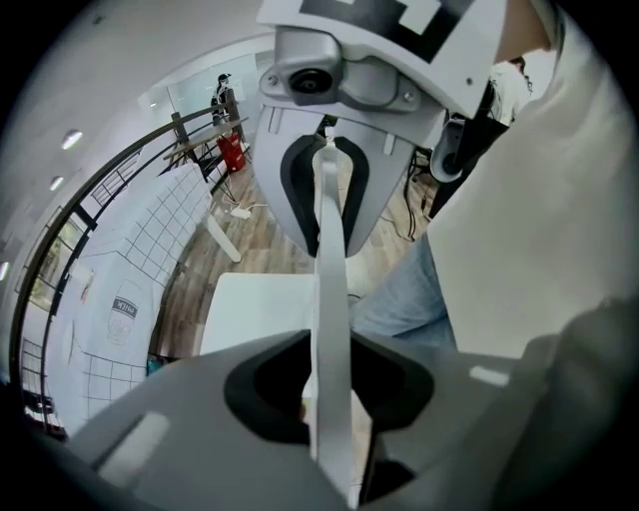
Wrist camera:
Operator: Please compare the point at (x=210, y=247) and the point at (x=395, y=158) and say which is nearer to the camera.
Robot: The point at (x=395, y=158) is closer to the camera.
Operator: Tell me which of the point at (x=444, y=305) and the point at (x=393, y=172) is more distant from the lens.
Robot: The point at (x=444, y=305), I'd say.
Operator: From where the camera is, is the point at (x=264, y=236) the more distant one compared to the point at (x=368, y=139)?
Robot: yes
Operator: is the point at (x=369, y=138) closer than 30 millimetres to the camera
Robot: no
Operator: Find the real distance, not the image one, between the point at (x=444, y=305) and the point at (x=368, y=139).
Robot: About 276 millimetres apart.
